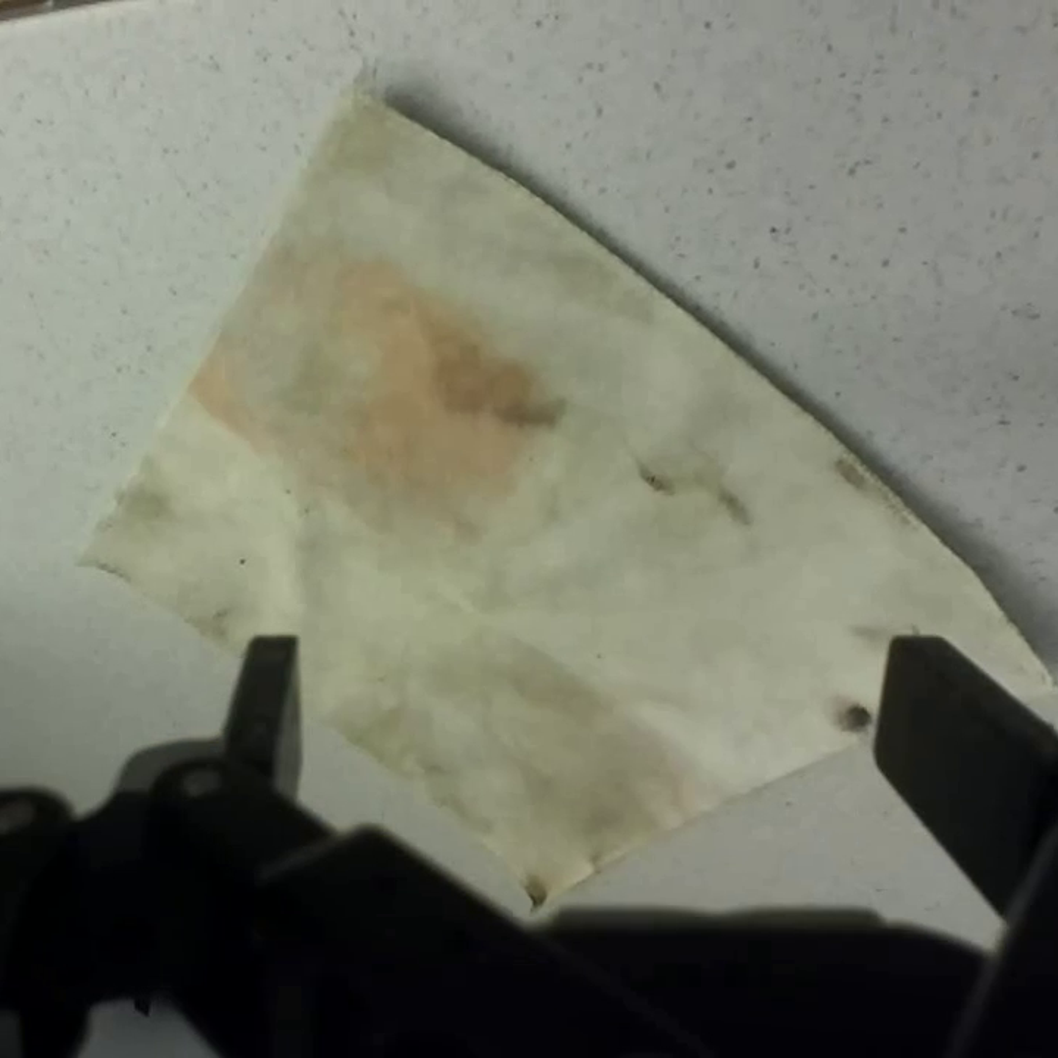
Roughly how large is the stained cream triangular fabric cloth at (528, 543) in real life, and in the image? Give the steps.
Real size ≈ 28.4 cm
Opposite edges: (227, 316), (815, 759)
Size in the image = √((815 - 227)² + (759 - 316)²) = 736 px
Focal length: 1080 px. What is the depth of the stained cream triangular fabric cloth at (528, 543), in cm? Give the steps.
Distance from the camera = focal length · real size / size in the image = 1080 · 28.4 / 736 = 41.7 cm
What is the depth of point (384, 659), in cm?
49.1
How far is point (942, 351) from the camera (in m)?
0.315
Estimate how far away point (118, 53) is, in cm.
35.3
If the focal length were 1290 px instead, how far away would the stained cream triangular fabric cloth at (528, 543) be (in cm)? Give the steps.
Distance from the camera = focal length · real size / size in the image = 1290 · 28.4 / 736 = 49.8 cm
